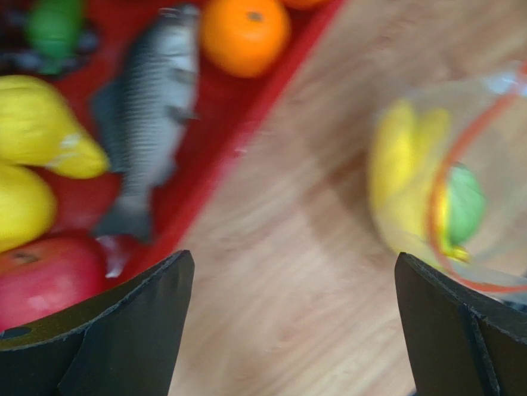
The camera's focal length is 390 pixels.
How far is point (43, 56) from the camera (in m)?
0.267
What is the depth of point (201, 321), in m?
0.368
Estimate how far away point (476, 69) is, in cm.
49.4
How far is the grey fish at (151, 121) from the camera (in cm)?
30.3
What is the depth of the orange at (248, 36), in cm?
32.9
